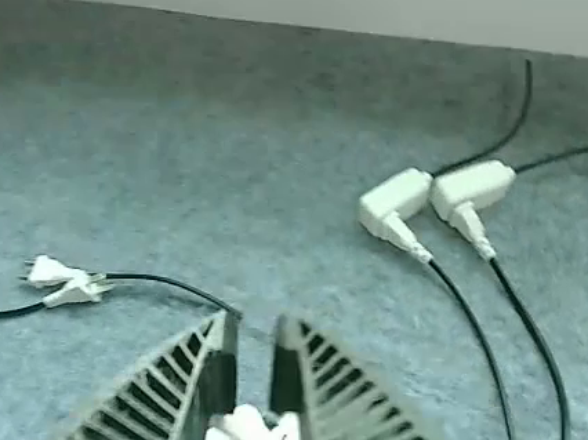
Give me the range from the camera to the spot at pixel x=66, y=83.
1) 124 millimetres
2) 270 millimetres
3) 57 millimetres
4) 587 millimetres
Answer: 4) 587 millimetres
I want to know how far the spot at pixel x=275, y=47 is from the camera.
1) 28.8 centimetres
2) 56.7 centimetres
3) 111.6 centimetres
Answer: 2) 56.7 centimetres
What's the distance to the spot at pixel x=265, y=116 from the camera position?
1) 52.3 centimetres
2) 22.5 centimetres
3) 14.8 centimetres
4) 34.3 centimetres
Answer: 1) 52.3 centimetres
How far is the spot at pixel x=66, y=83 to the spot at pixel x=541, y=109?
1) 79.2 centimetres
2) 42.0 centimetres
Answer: 2) 42.0 centimetres
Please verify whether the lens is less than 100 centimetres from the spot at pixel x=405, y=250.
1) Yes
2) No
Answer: 1) Yes
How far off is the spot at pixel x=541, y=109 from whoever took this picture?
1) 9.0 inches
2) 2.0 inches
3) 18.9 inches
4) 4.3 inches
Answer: 3) 18.9 inches
